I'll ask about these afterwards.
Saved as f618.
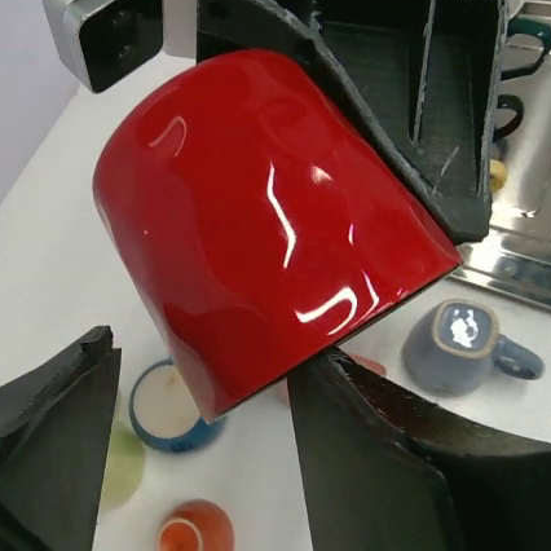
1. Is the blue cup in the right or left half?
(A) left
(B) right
A
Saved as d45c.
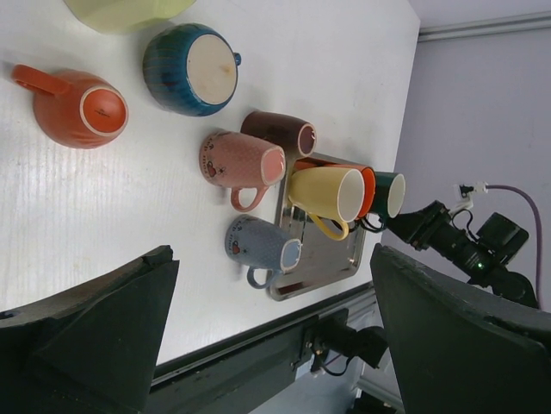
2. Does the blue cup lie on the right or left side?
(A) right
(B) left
B
